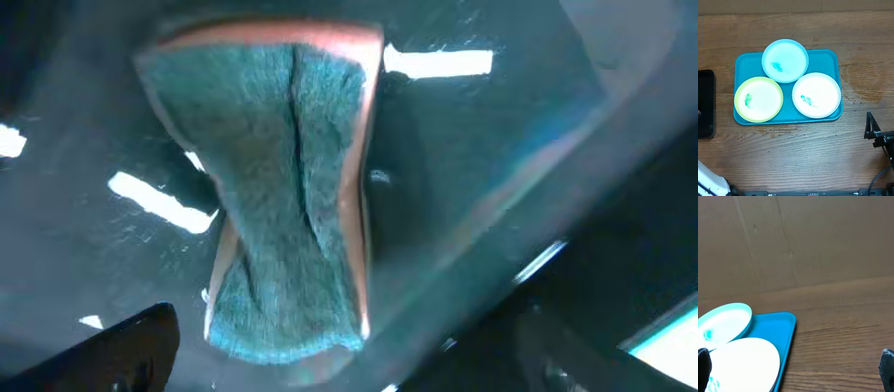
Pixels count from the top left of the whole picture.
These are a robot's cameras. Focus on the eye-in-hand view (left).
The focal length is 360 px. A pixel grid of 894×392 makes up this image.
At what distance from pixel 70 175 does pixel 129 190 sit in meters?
0.015

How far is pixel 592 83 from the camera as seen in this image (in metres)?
0.107

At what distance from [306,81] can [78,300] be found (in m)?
0.110

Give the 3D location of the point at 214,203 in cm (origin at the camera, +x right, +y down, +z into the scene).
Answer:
(-4.2, 0.2, 10.9)

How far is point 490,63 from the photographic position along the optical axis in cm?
10.0

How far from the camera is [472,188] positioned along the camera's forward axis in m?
0.120

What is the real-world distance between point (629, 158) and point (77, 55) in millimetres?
169

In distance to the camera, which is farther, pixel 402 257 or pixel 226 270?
pixel 402 257

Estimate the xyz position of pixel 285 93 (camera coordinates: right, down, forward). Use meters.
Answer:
(-0.016, -0.024, 0.084)

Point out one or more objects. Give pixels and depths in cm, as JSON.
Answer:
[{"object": "green-topped sponge", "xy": [289, 187], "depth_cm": 9.4}]

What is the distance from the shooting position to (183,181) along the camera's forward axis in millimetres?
104

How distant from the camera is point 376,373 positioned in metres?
0.163

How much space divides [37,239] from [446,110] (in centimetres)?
12.9

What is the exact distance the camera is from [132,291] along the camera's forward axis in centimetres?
12.1

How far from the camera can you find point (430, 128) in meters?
0.107

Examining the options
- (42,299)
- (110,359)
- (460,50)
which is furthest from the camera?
(42,299)

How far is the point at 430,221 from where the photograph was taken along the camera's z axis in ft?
0.407

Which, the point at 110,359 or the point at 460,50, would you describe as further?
the point at 460,50
